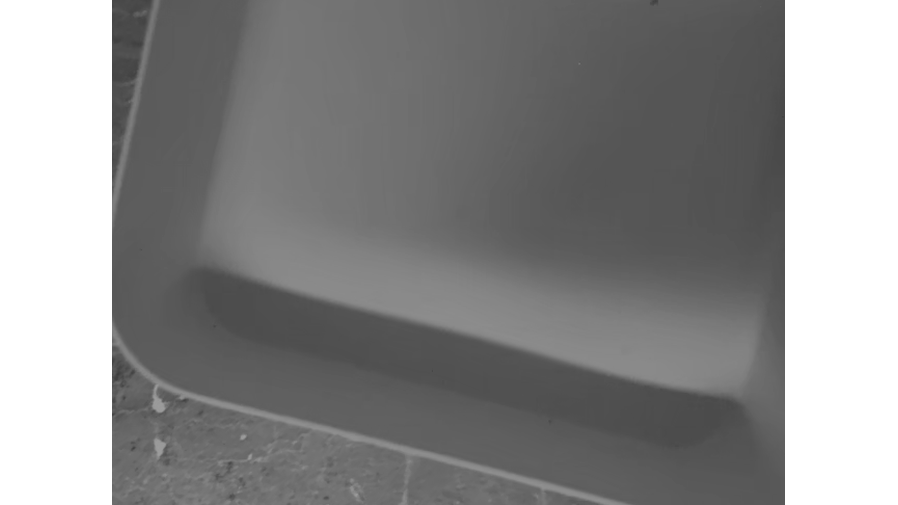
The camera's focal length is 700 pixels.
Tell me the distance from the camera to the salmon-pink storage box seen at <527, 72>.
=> 21.2 cm
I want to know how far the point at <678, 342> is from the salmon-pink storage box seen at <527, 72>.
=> 8.8 cm
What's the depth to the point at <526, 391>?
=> 21.0 cm
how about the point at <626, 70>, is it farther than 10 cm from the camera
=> Yes
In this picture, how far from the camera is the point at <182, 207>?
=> 19.5 cm
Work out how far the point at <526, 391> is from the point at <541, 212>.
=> 5.0 cm
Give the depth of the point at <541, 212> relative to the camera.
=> 21.1 cm
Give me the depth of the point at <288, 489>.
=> 21.1 cm
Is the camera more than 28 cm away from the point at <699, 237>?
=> No
